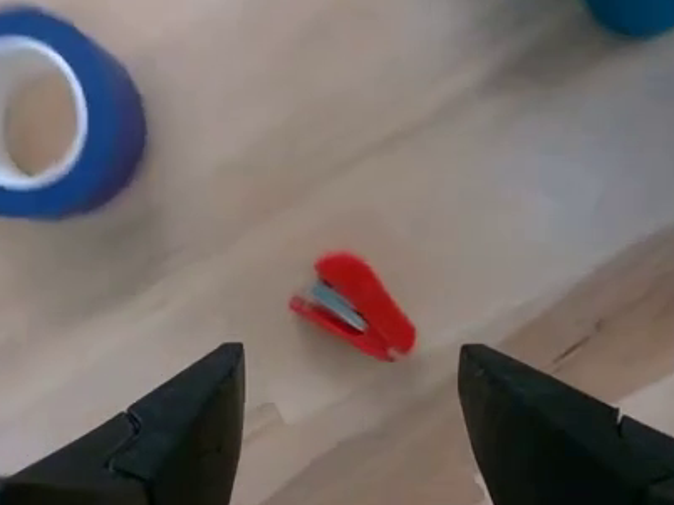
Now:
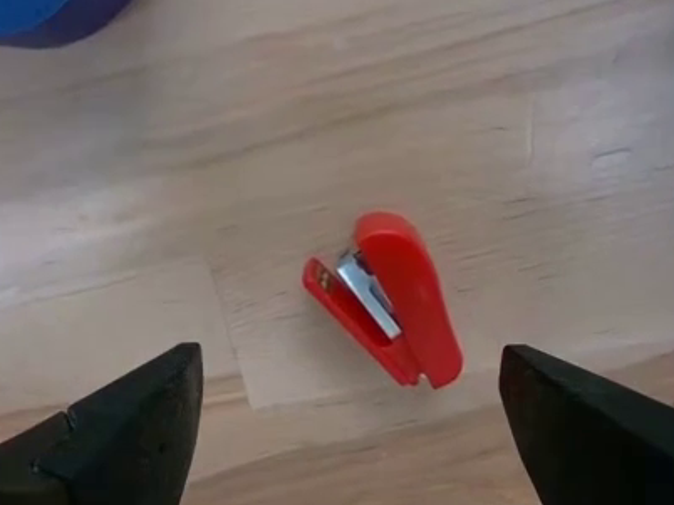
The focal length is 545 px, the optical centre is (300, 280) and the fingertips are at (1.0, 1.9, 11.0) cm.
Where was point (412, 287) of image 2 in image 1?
[362, 287]
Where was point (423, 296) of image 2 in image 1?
[371, 290]
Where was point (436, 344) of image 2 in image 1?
[392, 322]
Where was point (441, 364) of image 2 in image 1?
[401, 336]
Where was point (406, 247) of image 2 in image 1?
[349, 261]
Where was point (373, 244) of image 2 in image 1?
[326, 266]
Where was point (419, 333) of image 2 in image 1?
[378, 318]
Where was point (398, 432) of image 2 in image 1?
[400, 411]
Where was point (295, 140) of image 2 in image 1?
[262, 221]
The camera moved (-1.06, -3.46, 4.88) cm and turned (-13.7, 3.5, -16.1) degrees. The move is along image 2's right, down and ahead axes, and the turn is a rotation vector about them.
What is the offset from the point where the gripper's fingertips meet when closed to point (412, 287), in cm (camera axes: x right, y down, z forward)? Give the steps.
Match in image 1: (362, 287)
Lens distortion: small
Without the rotation = (362, 287) rotated by (13.7, -3.5, 16.1) degrees = (344, 169)
Disparity in y = 169 - 287 = -118 px
Pixels from centre = 169 - 280 = -111 px
Depth = (focal length * move down - pixels from centre * move ahead) / disparity = (545 * (-3.46) - (-111) * 4.88) / (-118) = (-1885.7 - (-541.68)) / (-118) = -1344.02 / (-118) = 11.4 cm
Right of the camera = (x - centre x) * depth / focal length = (412 - 300) * 11.4 / 545 = 2.3 cm
Down from the camera = (y - centre y) * depth / focal length = (287 - 280) * 11.4 / 545 = 0.1 cm
From the fingertips = (right, down, depth) - fingertips = (2.3, 0.1, 11.4) - (1.0, 1.9, 11.0) = (1.3, -1.8, 0.4) cm
Between the fingers? maybe
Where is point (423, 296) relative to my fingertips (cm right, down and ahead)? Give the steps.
Match in image 1: (371, 290)
Lens distortion: small
Without the rotation = (371, 290) rotated by (13.7, -3.5, 16.1) degrees = (352, 175)
Disparity in y = 175 - 296 = -121 px
Pixels from centre = 175 - 280 = -105 px
Depth = (focal length * move down - pixels from centre * move ahead) / disparity = (545 * (-3.46) - (-105) * 4.88) / (-121) = (-1885.7 - (-512.4)) / (-121) = -1373.3 / (-121) = 11.3 cm
Right of the camera = (x - centre x) * depth / focal length = (423 - 300) * 11.3 / 545 = 2.6 cm
Down from the camera = (y - centre y) * depth / focal length = (296 - 280) * 11.3 / 545 = 0.3 cm
From the fingertips = (right, down, depth) - fingertips = (2.6, 0.3, 11.3) - (1.0, 1.9, 11.0) = (1.6, -1.6, 0.3) cm
Between the fingers? maybe
